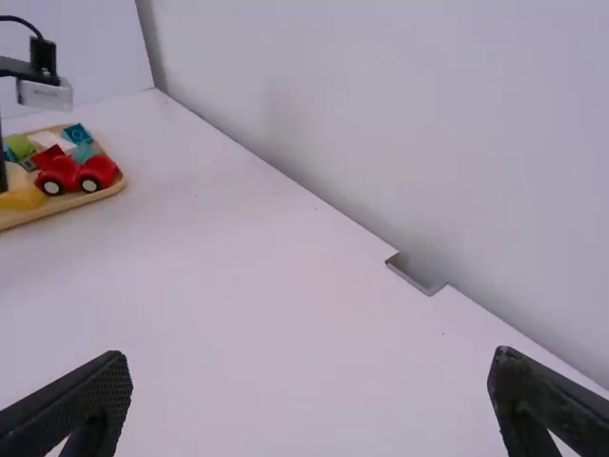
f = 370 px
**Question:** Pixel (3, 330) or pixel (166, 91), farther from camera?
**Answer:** Pixel (166, 91).

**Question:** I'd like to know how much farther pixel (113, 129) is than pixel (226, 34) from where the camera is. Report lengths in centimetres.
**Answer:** 9.2 cm.

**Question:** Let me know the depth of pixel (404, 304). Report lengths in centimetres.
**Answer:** 37.8 cm.

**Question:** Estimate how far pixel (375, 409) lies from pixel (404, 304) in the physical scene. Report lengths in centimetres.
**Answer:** 11.9 cm.

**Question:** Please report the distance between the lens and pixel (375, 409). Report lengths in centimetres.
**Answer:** 29.0 cm.

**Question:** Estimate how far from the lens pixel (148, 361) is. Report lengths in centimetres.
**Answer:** 31.8 cm.

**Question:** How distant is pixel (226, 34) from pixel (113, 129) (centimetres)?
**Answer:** 27.8 cm.

